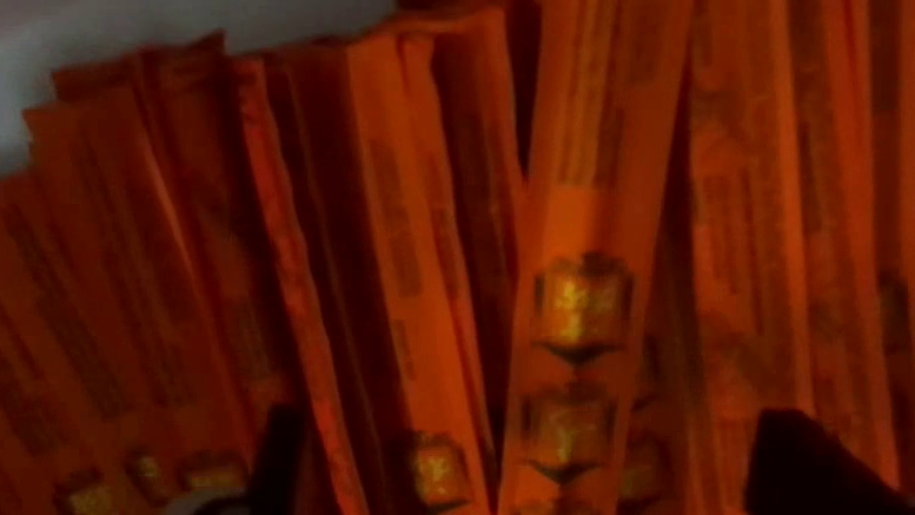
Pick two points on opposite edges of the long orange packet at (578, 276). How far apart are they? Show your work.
Physical size ≈ 2.6 cm
Edges: (521, 271), (647, 282)
Size in the image = sqrt((647 - 521)^2 + (282 - 271)^2) = 126 px
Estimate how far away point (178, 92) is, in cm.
17.4
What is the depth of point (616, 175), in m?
0.17
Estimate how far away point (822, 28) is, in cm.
16.0
